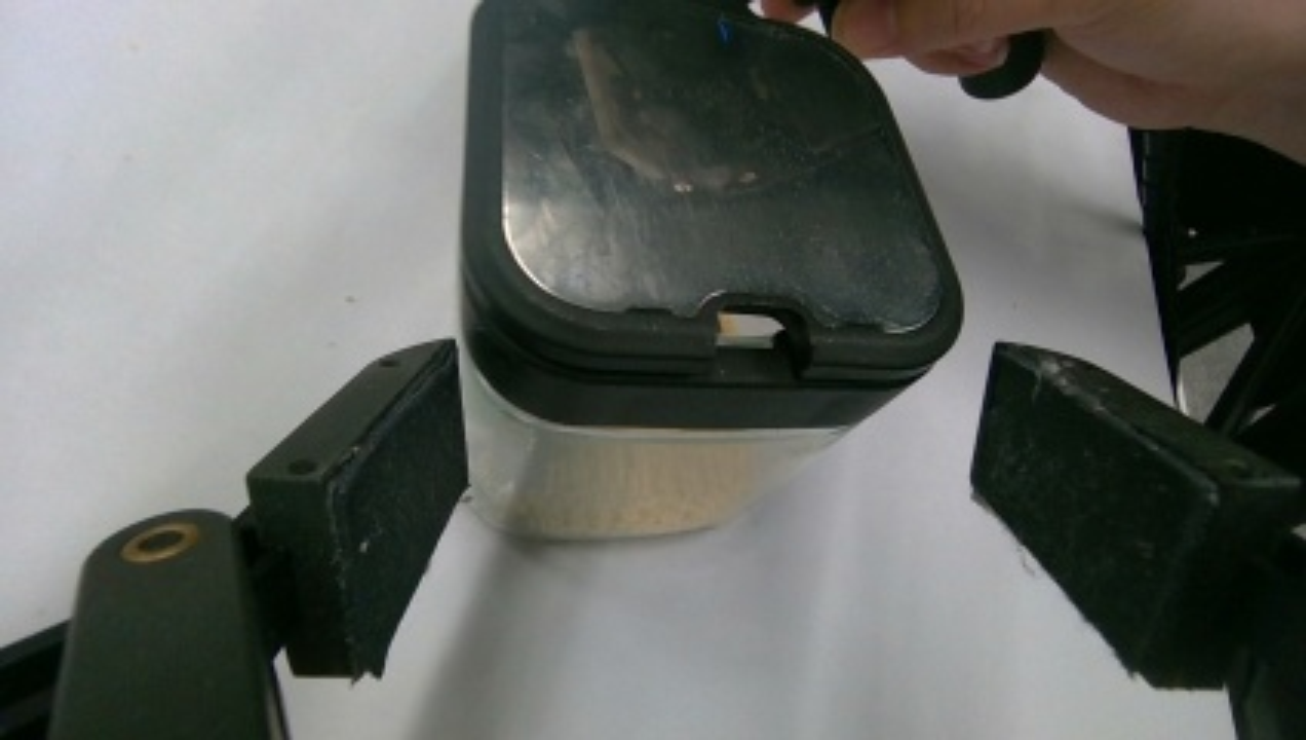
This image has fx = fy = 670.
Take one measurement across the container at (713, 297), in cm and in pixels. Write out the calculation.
Actual span ~ 7.5 cm
Edge pixels: (463, 269), (950, 269)
Apparent span = 950 - 463 = 487 px
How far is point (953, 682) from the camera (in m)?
0.16
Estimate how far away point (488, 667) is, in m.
0.14
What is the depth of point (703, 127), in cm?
10.8
